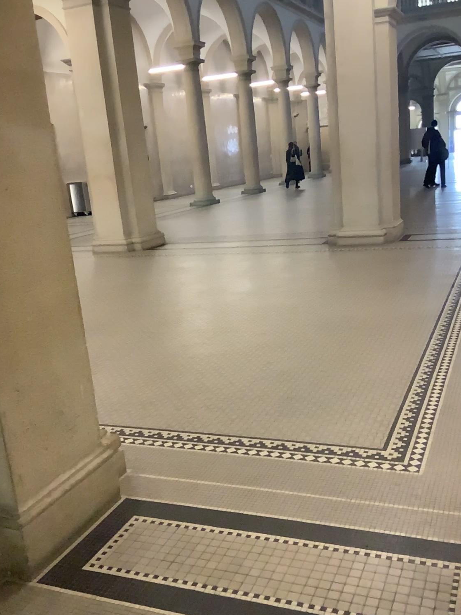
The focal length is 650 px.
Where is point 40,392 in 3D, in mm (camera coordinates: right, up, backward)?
(-744, -331, -2583)

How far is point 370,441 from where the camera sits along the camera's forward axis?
131 inches

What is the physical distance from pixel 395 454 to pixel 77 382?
5.10 feet

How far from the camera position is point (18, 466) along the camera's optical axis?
2.45 m

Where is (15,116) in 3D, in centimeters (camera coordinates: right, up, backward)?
(-78, 69, -242)

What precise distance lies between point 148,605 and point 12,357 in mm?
1005

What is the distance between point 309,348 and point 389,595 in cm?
273

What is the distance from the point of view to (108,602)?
2280 millimetres

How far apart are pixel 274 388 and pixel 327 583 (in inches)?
76.7

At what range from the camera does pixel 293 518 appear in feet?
8.86

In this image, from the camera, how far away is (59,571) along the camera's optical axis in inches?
97.9

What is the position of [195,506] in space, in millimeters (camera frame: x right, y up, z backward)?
(-157, -879, -2884)

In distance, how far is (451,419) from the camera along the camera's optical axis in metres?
3.45

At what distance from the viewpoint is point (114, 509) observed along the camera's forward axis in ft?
9.57

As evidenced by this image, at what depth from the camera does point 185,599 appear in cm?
225

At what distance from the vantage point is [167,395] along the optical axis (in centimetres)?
423
